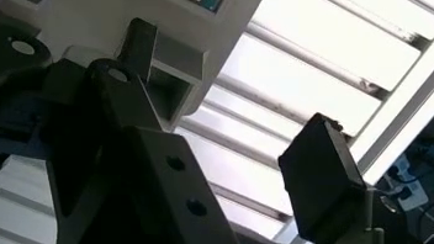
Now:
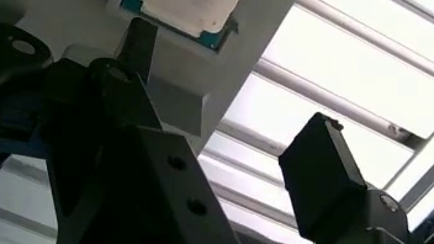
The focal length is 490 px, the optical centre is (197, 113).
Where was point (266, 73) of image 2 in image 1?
[255, 33]
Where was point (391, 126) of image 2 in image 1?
[362, 81]
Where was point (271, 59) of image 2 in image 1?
[259, 22]
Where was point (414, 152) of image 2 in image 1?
[382, 102]
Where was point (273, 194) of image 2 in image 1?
[262, 140]
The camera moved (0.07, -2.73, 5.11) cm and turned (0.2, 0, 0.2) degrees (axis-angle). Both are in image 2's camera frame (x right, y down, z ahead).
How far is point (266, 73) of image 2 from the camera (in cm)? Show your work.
In image 1: (255, 33)
Lens distortion: small
Without the rotation = (255, 33) rotated by (-0.2, 0, -0.2) degrees = (255, 35)
Parallax in y = 35 - 73 = -38 px
Pixels from centre = 35 - 113 = -78 px
Depth = (focal length * move down - pixels from centre * move ahead) / parallax = (490 * (-2.73) - (-78) * 5.11) / (-38) = (-1337.7 - (-398.58)) / (-38) = -939.12 / (-38) = 24.7 cm
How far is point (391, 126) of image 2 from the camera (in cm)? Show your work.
In image 1: (362, 81)
Lens distortion: small
Without the rotation = (362, 81) rotated by (-0.2, 0, -0.2) degrees = (362, 82)
Parallax in y = 82 - 126 = -44 px
Pixels from centre = 82 - 113 = -31 px
Depth = (focal length * move down - pixels from centre * move ahead) / parallax = (490 * (-2.73) - (-31) * 5.11) / (-44) = (-1337.7 - (-158.41)) / (-44) = -1179.29 / (-44) = 26.8 cm
